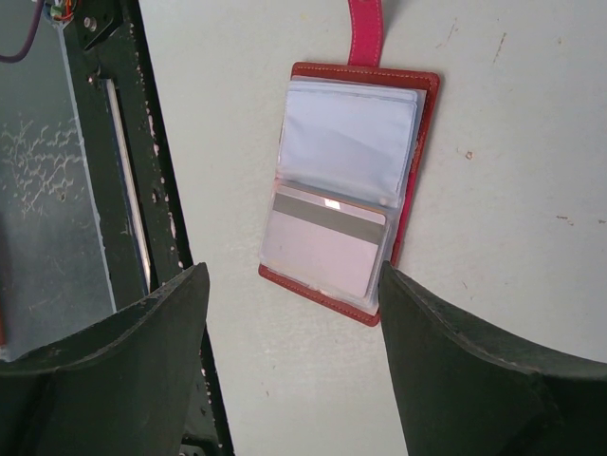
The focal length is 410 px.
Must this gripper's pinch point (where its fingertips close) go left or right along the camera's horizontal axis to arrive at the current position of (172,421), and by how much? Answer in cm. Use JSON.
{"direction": "left", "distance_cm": 3.0}

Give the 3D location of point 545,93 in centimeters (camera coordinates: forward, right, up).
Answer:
(20.9, 12.3, 6.8)

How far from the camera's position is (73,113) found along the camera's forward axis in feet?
1.503

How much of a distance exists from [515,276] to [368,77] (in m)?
0.146

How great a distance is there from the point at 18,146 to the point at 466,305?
0.595m

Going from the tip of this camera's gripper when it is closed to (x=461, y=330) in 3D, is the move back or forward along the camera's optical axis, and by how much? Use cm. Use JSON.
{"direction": "back", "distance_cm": 6.1}

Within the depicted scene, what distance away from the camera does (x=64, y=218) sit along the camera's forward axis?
49.0 cm

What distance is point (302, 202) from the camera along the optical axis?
284mm

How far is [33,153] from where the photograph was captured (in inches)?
20.56

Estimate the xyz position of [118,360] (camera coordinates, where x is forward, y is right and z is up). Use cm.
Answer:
(7.3, -3.3, -2.4)

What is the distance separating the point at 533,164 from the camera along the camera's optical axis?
0.702ft

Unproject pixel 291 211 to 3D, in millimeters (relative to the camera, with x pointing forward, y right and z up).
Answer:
(289, -9, 12)

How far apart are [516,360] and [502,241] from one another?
17.3cm

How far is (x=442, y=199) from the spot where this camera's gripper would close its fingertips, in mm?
130

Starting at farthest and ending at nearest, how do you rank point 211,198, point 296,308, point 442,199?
point 211,198
point 296,308
point 442,199

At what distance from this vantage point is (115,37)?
40.7cm

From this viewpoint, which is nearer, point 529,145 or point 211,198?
point 529,145

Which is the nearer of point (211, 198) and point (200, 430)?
point (211, 198)

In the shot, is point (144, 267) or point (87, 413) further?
point (144, 267)

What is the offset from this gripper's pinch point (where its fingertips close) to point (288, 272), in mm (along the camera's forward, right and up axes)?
(144, -7, -15)

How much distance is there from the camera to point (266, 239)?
30.2cm

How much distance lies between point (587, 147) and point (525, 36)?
0.065 meters

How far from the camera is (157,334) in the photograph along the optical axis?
0.303ft

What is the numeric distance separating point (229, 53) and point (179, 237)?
0.548ft

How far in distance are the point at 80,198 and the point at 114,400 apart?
0.458m

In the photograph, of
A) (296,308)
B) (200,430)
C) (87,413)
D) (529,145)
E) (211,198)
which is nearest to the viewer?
(87,413)

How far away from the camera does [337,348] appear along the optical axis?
0.955 feet
